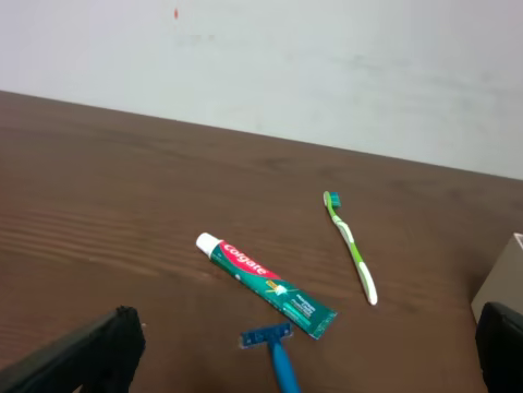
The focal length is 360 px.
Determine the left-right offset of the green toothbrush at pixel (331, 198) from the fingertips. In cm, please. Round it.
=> Something like 4 cm right.
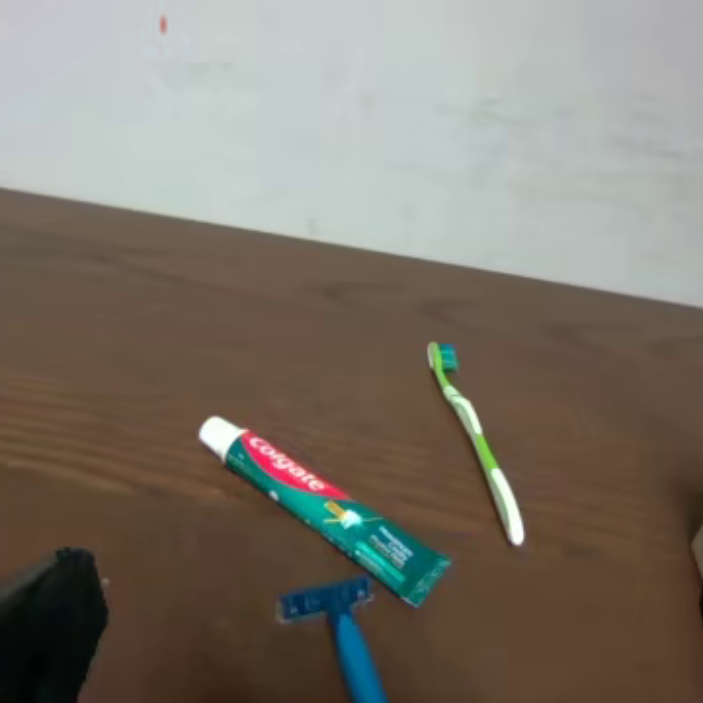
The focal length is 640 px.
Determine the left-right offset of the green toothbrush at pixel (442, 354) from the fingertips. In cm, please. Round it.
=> Something like 4 cm right.
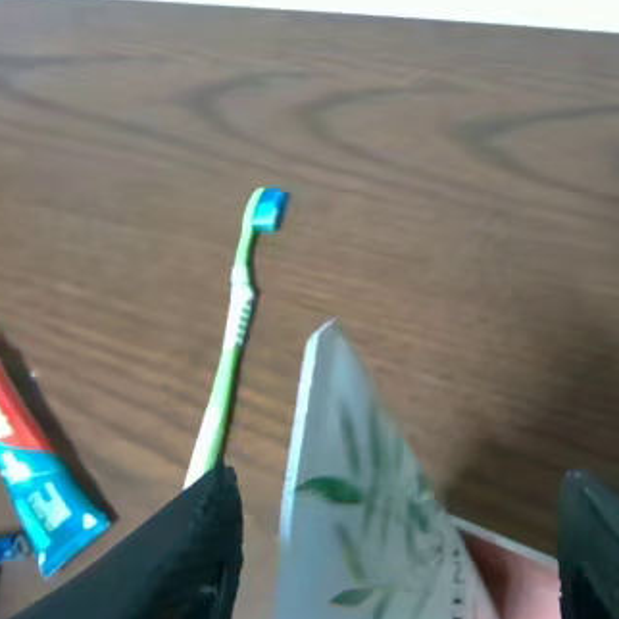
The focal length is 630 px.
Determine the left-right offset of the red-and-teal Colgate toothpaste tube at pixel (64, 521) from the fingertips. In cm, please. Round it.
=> Something like 15 cm left.
